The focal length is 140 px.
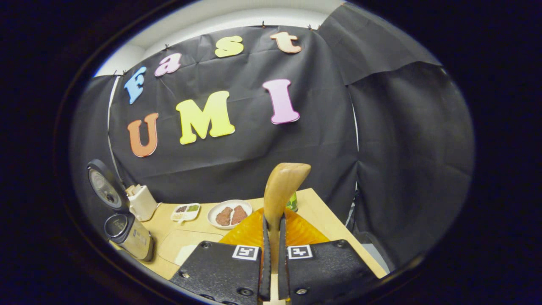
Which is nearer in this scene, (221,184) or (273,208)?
(273,208)

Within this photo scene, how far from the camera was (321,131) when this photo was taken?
76.2 cm

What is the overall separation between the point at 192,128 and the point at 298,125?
0.648 metres

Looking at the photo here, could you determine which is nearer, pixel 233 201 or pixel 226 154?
pixel 233 201

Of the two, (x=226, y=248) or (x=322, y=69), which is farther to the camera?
(x=322, y=69)

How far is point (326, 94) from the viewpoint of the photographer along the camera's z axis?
721 millimetres

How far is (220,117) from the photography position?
74.2cm

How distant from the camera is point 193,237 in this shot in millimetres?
363

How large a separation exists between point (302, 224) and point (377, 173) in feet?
2.672

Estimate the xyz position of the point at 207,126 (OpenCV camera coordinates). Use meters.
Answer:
(-0.385, -0.192, 0.736)

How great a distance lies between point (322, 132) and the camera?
0.762 metres

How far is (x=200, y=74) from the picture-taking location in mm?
646

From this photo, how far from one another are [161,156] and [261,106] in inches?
29.03

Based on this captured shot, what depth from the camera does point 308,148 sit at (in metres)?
0.776

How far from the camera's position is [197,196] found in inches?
30.29

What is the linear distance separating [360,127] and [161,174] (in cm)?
133.9

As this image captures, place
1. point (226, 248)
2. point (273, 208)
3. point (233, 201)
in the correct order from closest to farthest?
point (226, 248)
point (273, 208)
point (233, 201)

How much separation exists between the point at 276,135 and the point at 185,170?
2.044ft

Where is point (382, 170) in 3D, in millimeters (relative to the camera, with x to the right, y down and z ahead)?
(649, 103, 591)

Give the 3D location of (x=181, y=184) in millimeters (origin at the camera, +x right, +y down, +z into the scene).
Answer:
(-598, 220, 727)

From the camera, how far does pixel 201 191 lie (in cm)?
76.9

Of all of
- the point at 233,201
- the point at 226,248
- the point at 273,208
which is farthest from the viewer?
the point at 233,201

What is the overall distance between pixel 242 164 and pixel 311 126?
0.479 meters
